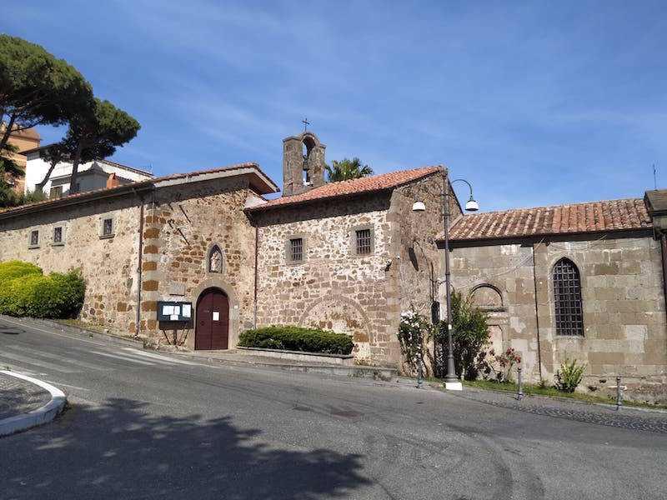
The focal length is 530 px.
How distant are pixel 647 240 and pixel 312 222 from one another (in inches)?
421

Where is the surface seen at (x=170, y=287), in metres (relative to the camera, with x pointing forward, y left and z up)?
(17.36, 5.34, -1.22)

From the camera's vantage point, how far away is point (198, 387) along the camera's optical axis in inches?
415

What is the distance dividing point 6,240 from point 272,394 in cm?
1744

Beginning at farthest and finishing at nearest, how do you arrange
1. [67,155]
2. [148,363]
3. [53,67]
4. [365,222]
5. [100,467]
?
[67,155] → [53,67] → [365,222] → [148,363] → [100,467]

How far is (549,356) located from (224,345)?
11.1 metres

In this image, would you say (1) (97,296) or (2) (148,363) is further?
(1) (97,296)

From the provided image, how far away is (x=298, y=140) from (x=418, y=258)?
759 cm

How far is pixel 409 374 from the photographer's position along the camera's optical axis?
55.0ft

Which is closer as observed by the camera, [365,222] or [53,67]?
[365,222]

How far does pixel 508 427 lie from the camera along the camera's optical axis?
9062mm

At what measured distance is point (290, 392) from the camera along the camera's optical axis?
11008 mm

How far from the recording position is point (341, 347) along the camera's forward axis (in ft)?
54.4

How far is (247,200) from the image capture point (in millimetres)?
20625

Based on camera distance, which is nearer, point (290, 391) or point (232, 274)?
point (290, 391)

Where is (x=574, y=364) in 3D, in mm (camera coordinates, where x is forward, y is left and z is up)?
(16359, -7450, -3538)

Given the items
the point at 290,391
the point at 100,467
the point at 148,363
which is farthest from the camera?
the point at 148,363

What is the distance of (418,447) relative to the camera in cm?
712

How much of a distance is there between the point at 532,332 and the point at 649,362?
11.0 ft

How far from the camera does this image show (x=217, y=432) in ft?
23.7

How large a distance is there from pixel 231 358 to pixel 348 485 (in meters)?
11.3

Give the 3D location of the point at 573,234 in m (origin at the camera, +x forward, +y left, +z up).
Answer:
(16.80, -7.60, 0.49)

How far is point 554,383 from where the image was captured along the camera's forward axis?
1662cm
